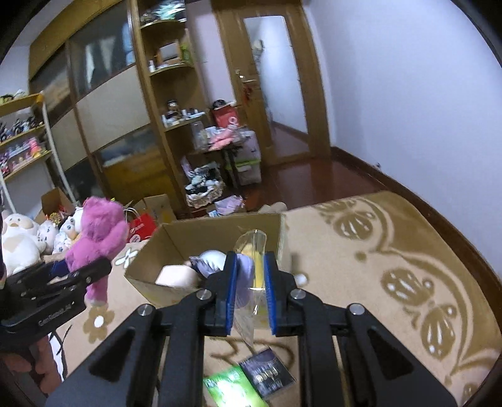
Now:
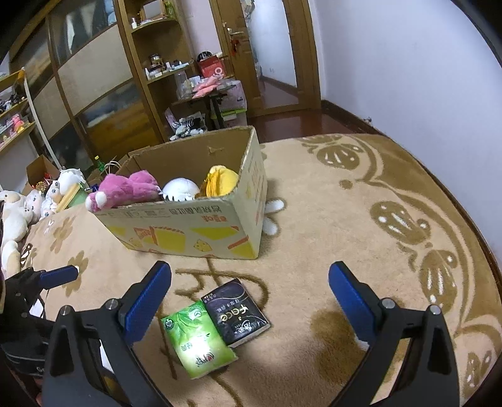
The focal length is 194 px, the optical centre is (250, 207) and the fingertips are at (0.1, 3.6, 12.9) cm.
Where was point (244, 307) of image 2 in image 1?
[275, 369]
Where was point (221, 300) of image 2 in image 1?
[256, 364]
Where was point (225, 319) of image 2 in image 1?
[260, 378]
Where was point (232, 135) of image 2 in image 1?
[262, 219]
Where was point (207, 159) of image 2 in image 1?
[236, 234]
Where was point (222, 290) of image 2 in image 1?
[257, 357]
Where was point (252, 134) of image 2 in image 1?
[282, 221]
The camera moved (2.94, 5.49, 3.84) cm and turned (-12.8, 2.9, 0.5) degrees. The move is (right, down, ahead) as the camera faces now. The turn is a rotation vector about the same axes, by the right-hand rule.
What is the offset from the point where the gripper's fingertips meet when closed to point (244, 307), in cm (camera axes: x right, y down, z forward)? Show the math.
Match in image 1: (275, 369)
Lens distortion: too large to triangulate
Depth by eye: about 17.5 cm
Right of the camera: about -0.6 cm
Down from the camera: about 9.9 cm
From the fingertips = (right, down, depth) - fingertips = (-0.6, 9.9, 17.5) - (0.1, 3.6, 12.9) = (-0.7, 6.3, 4.6) cm
Is that point where the fingertips would close? no
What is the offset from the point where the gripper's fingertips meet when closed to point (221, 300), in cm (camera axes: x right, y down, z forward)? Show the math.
Match in image 1: (256, 364)
Lens distortion: too large to triangulate
Depth by eye: about 18.4 cm
Right of the camera: about -3.0 cm
Down from the camera: about 9.6 cm
From the fingertips = (right, down, depth) - fingertips = (-3.0, 9.6, 18.4) - (0.1, 3.6, 12.9) = (-3.1, 6.0, 5.5) cm
Is that point where the fingertips would close? no
